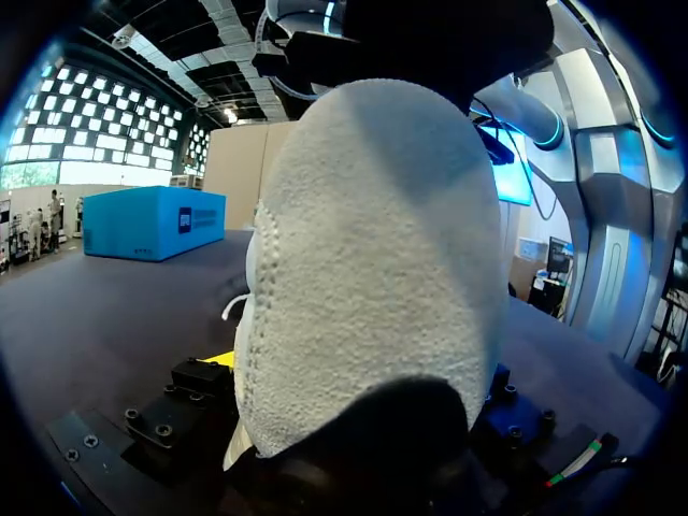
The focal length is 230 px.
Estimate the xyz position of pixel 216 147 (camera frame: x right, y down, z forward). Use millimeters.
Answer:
(-1491, -1373, 2152)

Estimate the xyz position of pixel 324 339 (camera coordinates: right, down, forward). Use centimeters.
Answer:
(-0.4, 1.6, 4.5)

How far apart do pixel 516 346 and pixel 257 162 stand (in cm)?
261.5

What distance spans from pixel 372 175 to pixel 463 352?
4.6cm

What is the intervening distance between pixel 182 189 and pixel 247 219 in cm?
210.9

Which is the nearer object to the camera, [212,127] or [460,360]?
[460,360]

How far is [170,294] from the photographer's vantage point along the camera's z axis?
0.209 metres

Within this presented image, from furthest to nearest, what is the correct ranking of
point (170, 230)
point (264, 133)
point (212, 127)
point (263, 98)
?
point (212, 127) → point (263, 98) → point (264, 133) → point (170, 230)

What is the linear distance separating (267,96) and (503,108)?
6147 millimetres

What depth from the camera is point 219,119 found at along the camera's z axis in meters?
5.099

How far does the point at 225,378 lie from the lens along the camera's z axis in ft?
0.218

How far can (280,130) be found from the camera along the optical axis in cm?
214.6

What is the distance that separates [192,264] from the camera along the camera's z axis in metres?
0.333

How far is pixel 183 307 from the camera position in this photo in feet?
0.612

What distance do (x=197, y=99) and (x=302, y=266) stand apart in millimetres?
7423

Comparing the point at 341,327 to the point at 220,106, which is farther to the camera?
the point at 220,106

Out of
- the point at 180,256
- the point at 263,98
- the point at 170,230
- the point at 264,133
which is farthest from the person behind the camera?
the point at 263,98

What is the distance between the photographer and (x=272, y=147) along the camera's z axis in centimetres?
218.5

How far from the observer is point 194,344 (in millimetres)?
136

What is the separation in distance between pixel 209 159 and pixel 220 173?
277 mm

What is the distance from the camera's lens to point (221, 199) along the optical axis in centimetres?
60.8

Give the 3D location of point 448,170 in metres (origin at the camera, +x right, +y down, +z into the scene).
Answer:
(0.026, -0.023, 0.048)

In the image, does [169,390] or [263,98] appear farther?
[263,98]
